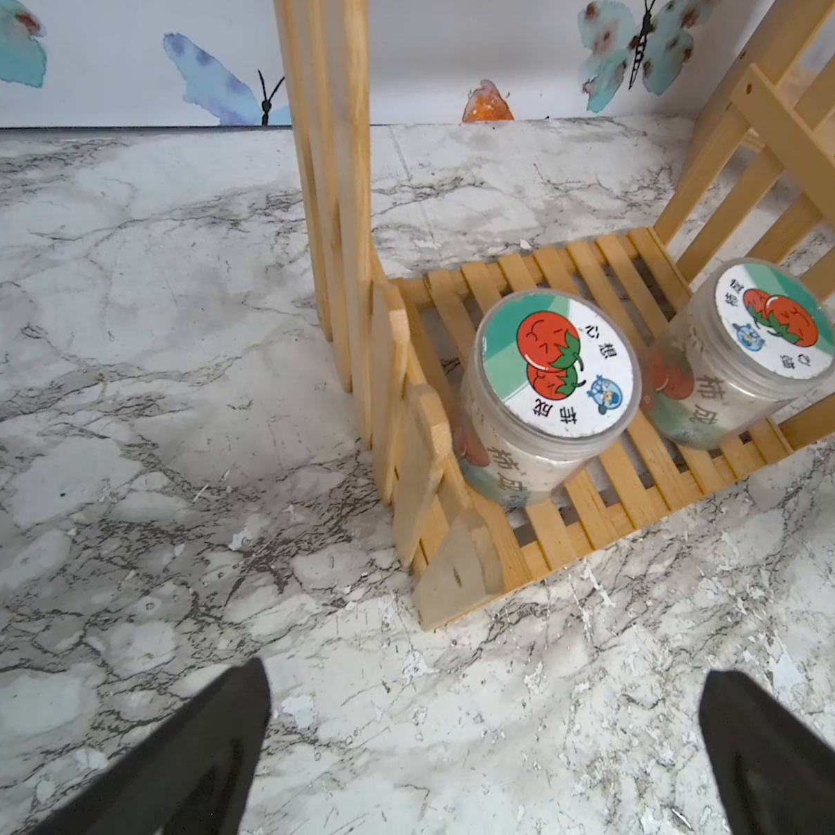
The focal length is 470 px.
I'm trying to aim at the jar @ (x=548, y=395) — tell me the sideways and up/down shift. I need it in meters.
Answer:
right 0.029 metres / up 0.004 metres
How far should I advance the hand so its fingertips are level with the jar @ (x=548, y=395) in meters?
Answer:
0.131 metres
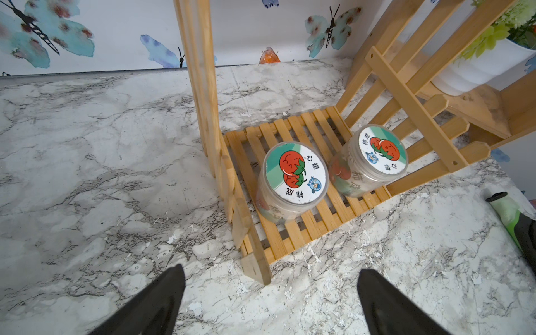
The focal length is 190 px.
How far should I advance the hand so its fingertips are level with the jar @ (x=369, y=162) in meters?
Answer:
0.166 metres
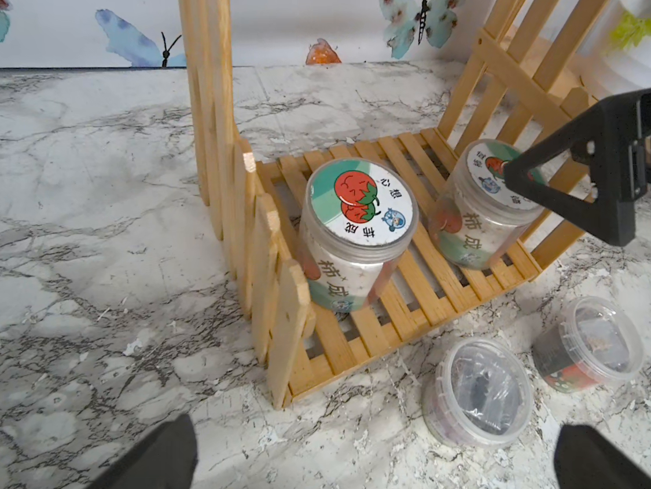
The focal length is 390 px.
How far should I advance the hand so its fingertips are level with the small cup @ (x=586, y=352) in meters?
Answer:
0.167 metres
